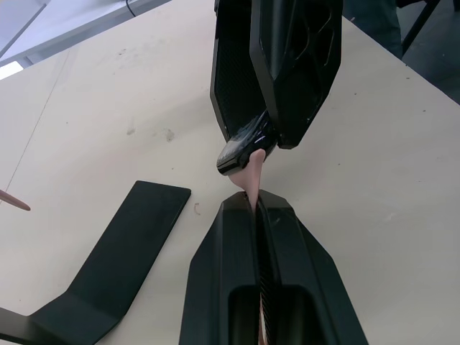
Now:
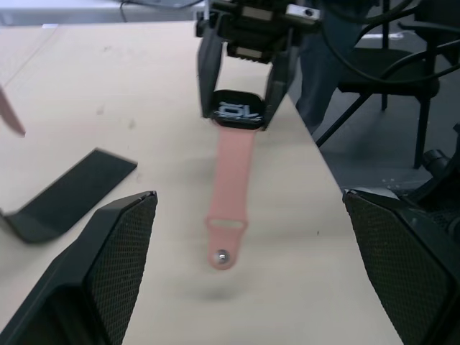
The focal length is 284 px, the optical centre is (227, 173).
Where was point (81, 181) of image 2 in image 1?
[129, 233]
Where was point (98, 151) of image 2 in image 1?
[140, 183]
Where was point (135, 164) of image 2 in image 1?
[189, 191]
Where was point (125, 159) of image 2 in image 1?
[174, 186]
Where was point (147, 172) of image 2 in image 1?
[205, 197]
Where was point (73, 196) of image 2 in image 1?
[124, 257]
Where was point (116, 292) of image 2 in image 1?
on the gripper
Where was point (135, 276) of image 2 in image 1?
on the gripper
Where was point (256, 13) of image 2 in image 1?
out of view
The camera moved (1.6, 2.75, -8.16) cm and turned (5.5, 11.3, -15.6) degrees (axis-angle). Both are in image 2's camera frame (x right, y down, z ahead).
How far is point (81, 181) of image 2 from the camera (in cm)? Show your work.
Same point in image 1: (129, 233)
Lens distortion: small
With the camera's turn undone = (129, 233) rotated by (-5.5, -11.3, 15.6) degrees = (40, 229)
Shift in y = 229 - 181 = 48 px
Pixels from centre = 229 - 173 = 56 px
Depth = (focal length · move down - pixels from centre · move ahead) / shift = (284 · 2.75 - 56 · (-8.16)) / 48 = (781 - (-456.96)) / 48 = 1237.96 / 48 = 25.8 cm
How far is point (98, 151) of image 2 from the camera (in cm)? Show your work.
Same point in image 1: (140, 183)
Lens distortion: small
With the camera's turn undone = (140, 183) rotated by (-5.5, -11.3, 15.6) degrees = (71, 178)
Shift in x = 71 - 98 = -27 px
Pixels from centre = 71 - 227 = -156 px
Depth = (focal length · move right - pixels from centre · move ahead) / shift = (284 · 1.6 - (-156) · (-8.16)) / (-27) = (454.4 - 1272.96) / (-27) = -818.56 / (-27) = 30.3 cm
